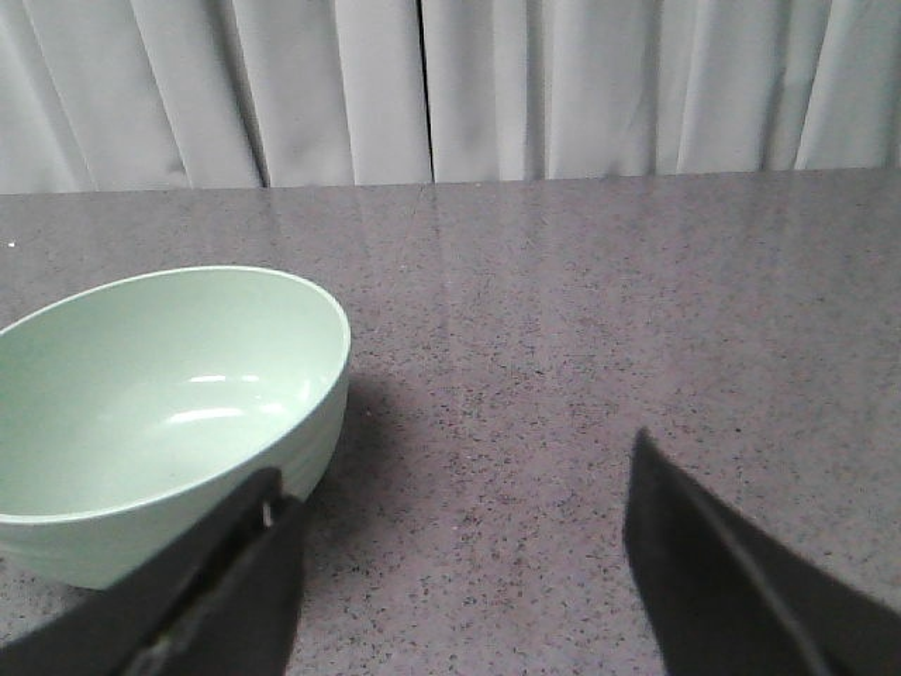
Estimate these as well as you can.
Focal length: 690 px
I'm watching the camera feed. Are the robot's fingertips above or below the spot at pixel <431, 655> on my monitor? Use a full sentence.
The robot's fingertips appear above the spot at pixel <431, 655> in the image.
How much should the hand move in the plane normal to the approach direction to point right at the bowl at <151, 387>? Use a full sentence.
In the tool frame, pointing the fingers straight at the bowl at <151, 387> calls for a shift of 185 millimeters to the left and 116 millimeters down.
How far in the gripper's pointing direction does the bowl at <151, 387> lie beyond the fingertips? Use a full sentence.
The gripper's remaining advance to be level with the bowl at <151, 387> is 284 millimeters.
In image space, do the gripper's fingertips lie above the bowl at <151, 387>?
No.
